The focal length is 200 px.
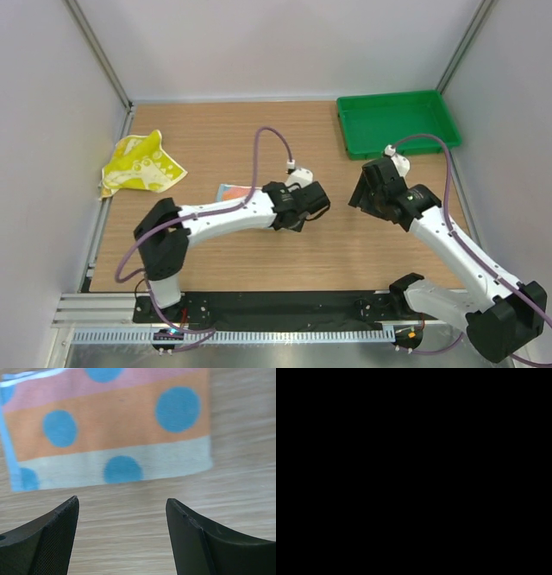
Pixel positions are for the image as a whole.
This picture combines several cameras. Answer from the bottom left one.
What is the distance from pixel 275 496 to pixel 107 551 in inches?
8.71

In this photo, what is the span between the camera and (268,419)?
0.210 meters

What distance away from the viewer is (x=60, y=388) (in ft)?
0.791

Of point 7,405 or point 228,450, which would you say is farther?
point 7,405

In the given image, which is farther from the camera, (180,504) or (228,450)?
(228,450)

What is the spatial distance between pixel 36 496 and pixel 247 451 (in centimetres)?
28.0

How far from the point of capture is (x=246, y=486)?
8.98 inches

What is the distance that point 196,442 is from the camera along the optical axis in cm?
22.7

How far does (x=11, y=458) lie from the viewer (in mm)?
276

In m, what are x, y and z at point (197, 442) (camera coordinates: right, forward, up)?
(0.066, 0.227, 0.032)

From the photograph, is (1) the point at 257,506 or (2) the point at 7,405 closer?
(1) the point at 257,506

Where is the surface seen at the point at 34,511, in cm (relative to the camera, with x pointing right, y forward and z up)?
(-15.6, 29.1, -6.1)

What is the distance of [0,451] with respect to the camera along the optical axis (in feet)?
0.912

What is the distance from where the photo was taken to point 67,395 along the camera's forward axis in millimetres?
240

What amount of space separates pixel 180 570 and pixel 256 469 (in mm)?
160

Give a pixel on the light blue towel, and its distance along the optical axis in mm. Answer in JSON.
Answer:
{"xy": [108, 422], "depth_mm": 240}

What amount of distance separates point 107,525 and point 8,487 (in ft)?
0.534

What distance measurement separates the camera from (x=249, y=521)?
0.773 feet
